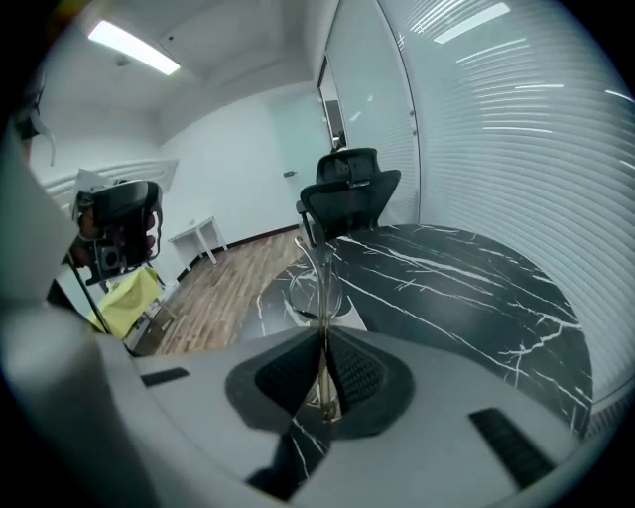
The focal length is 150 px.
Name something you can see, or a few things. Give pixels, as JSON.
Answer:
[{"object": "clear-framed glasses", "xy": [320, 297]}]

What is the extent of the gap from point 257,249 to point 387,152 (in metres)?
2.139

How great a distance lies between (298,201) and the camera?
3.976 ft

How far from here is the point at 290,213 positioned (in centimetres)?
253.9

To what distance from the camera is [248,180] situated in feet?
7.152

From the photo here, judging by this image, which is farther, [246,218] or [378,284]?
[246,218]

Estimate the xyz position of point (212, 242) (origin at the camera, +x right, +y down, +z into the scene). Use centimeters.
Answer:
(-203.5, -17.5, 247.0)

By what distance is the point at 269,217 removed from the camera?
2.505m

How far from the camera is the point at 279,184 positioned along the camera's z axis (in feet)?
7.542

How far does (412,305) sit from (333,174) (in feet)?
1.998

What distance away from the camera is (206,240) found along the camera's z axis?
7.963ft

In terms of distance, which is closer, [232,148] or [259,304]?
[259,304]

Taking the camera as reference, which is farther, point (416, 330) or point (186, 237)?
point (186, 237)

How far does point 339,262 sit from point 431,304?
0.819 feet

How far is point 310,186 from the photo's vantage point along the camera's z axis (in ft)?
2.031

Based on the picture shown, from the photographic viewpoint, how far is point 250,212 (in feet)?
7.904

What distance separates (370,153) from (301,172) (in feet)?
6.452

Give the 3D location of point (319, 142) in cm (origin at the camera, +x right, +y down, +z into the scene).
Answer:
(-0.9, -178.8, 212.2)
